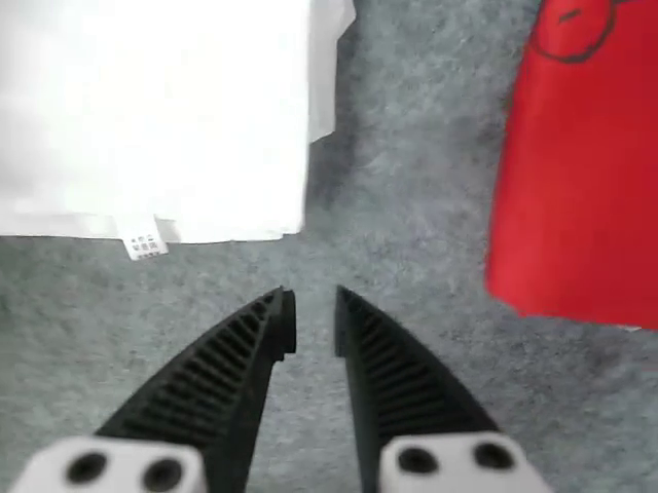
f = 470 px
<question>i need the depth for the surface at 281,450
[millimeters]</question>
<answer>The camera sees the surface at 281,450 at a depth of 241 mm.</answer>
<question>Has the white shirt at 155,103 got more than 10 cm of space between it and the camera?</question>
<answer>Yes</answer>
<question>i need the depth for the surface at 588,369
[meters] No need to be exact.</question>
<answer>The surface at 588,369 appears at a camera distance of 0.21 m.</answer>
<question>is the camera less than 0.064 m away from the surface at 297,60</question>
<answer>No</answer>
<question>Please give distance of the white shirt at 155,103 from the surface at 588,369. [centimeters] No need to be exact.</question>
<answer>Measured point to point, the white shirt at 155,103 and the surface at 588,369 are 22 cm apart.</answer>
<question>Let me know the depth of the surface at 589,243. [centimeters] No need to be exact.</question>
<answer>Measured from the camera, the surface at 589,243 is 17 cm away.</answer>
